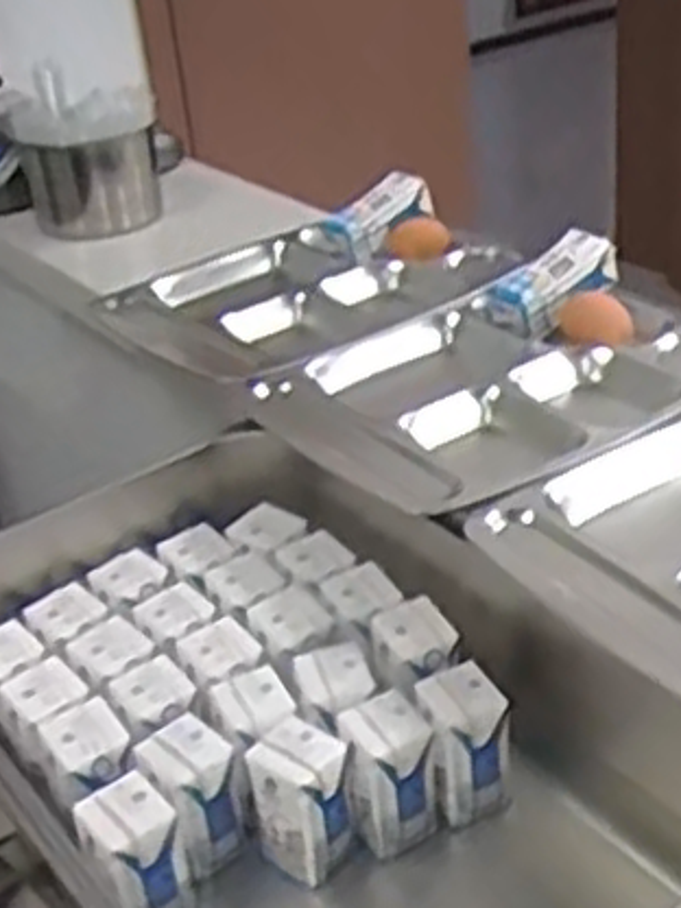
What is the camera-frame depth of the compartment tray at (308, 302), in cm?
113.0
